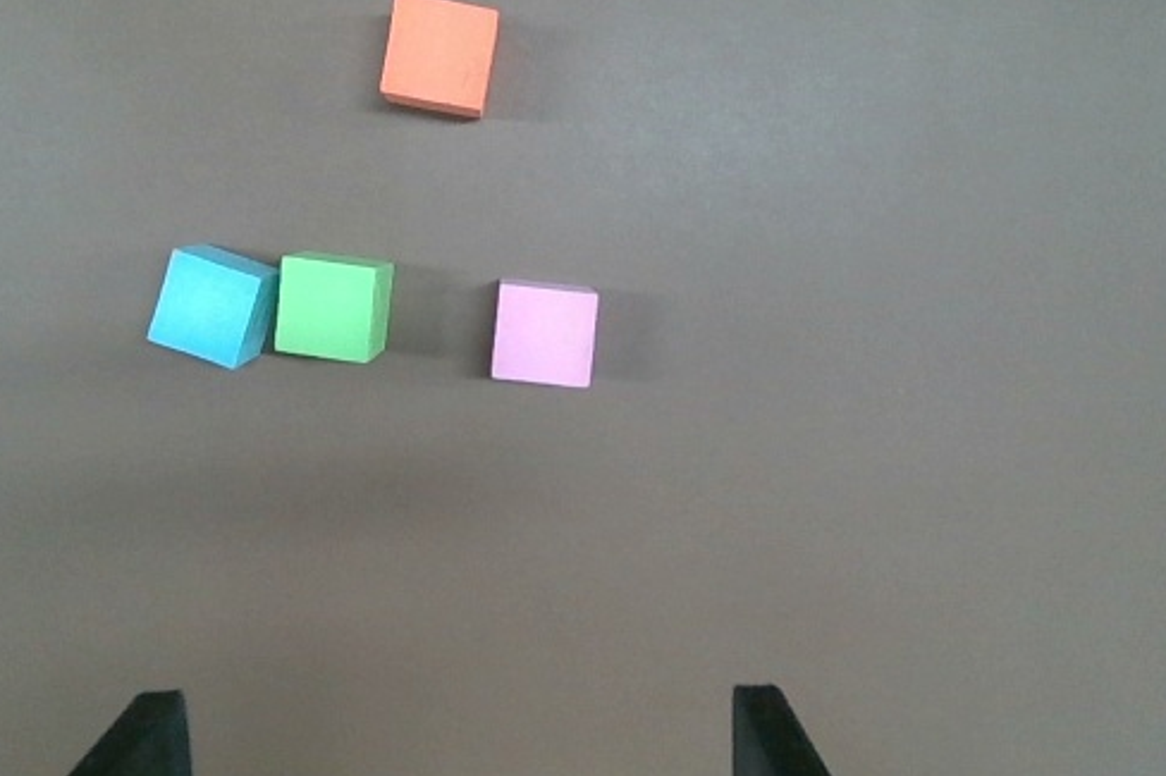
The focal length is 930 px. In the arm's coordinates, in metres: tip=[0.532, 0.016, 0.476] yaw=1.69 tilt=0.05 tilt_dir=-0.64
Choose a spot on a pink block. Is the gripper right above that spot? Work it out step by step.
Pink block: pixel (548, 323)
Spot straight below the gripper: (525, 355)
Gap right in the picture ~ 0.016 m
Gap up in the picture ~ 0.020 m
Picture right, in the arm's axes = (cos(yaw), sin(yaw)) = (cos(1.69), sin(1.69)) = (-0.119, 0.993)
Picture up, in the arm's axes = (-sin(yaw), cos(yaw)) = (-0.993, -0.119)
Move = gap right * picture right + gap up * picture up = 0.016 * (-0.119, 0.993) + 0.020 * (-0.993, -0.119) = (-0.022, 0.014) m
Goal = tip + move = (0.532, 0.016) + (-0.022, 0.014) = (0.510, 0.030) m
Distance to move = sqrt((-0.022)**2 + 0.014**2) = 0.026 m
Lined up (within 0.02 m)? 0.026 >= 0.02, so no
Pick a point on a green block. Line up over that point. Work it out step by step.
Green block: pixel (335, 299)
Spot straight below the gripper: (525, 355)
Gap right in the picture ~ -0.116 m
Gap up in the picture ~ 0.037 m
Picture right, in the arm's axes = (cos(yaw), sin(yaw)) = (cos(1.69), sin(1.69)) = (-0.119, 0.993)
Picture up, in the arm's axes = (-sin(yaw), cos(yaw)) = (-0.993, -0.119)
Move = gap right * picture right + gap up * picture up = -0.116 * (-0.119, 0.993) + 0.037 * (-0.993, -0.119) = (-0.023, -0.120) m
Goal = tip + move = (0.532, 0.016) + (-0.023, -0.120) = (0.509, -0.104) m
Distance to move = sqrt((-0.023)**2 + (-0.120)**2) = 0.122 m
Lined up before the move (within 0.02 m)? 0.122 >= 0.02, so no
